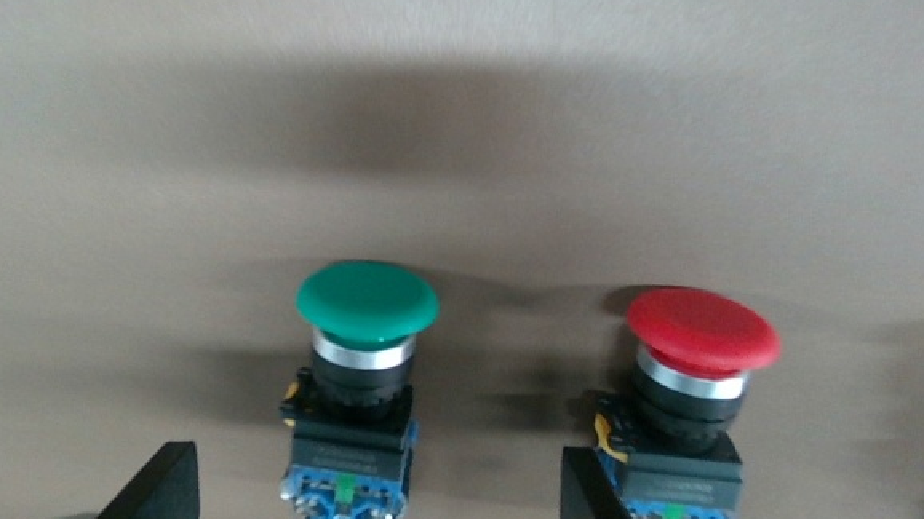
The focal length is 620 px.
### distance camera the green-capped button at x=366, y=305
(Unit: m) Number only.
0.167

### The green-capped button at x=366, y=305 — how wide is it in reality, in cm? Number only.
3.9

